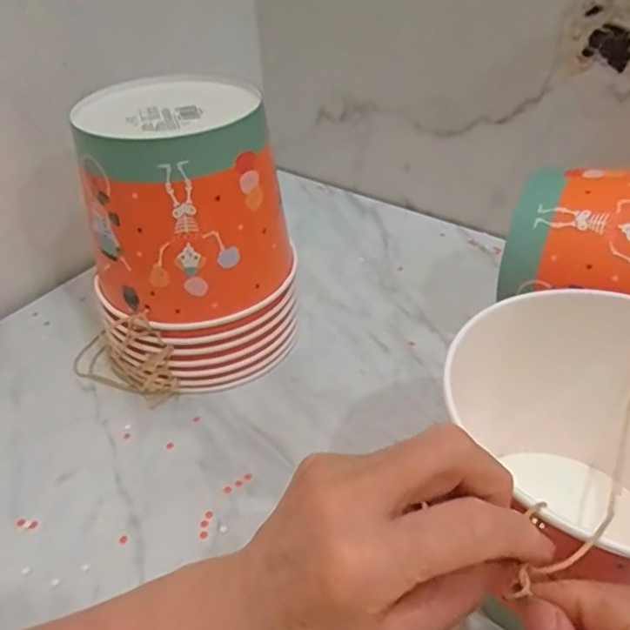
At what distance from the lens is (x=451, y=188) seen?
64.8 centimetres

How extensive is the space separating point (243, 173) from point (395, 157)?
1.024 ft

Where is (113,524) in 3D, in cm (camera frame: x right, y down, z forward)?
(-13.1, 13.6, 38.6)

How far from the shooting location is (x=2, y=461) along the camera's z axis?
0.42m

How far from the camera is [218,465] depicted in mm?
420

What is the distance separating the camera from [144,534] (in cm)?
38.1

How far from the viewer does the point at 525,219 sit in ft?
1.42

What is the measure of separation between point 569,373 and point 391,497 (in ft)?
0.66

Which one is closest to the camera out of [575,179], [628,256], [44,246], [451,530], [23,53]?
[451,530]

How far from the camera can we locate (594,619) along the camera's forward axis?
201mm

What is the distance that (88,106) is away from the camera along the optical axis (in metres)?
0.41

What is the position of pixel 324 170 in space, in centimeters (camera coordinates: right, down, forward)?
(1.1, -17.8, 73.3)

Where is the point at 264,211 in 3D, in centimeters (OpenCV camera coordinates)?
(-3.6, -7.4, 42.4)

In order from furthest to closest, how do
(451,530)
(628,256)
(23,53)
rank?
(23,53), (628,256), (451,530)

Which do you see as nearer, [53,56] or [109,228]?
[109,228]

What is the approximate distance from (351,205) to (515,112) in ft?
0.70

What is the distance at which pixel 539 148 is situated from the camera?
563 mm

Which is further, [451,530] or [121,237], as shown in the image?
[121,237]

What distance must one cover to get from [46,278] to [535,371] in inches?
18.46

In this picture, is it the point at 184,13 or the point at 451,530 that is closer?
the point at 451,530

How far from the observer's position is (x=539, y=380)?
1.206 feet

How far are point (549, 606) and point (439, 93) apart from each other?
1.685 ft

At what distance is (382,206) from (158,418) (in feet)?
1.23
